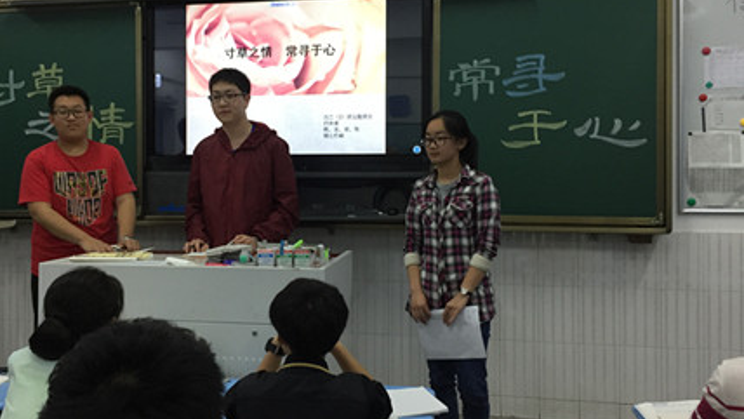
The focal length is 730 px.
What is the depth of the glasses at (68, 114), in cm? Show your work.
Edge pixels: (53, 114), (86, 114)
Actual size ≈ 14.9 cm
Apparent size = 86 - 53 = 33 px
Depth = focal length · actual size / apparent size = 730 · 14.9 / 33 = 329.6 cm
